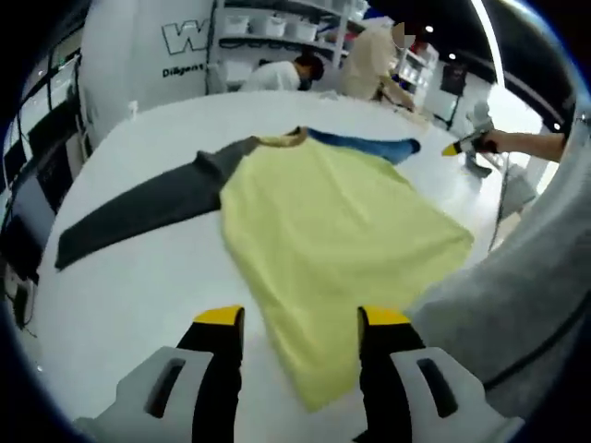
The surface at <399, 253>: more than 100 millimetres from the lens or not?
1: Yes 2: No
1: Yes
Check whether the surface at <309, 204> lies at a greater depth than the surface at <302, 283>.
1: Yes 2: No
1: Yes
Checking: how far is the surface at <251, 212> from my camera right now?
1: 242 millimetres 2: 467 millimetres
1: 242 millimetres
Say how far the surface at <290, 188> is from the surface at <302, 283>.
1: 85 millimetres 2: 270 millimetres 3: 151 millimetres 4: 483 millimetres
3: 151 millimetres
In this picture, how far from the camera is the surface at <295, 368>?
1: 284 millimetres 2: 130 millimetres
2: 130 millimetres
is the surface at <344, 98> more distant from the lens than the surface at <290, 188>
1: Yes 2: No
1: Yes
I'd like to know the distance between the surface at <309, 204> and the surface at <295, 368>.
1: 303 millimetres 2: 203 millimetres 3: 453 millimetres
2: 203 millimetres
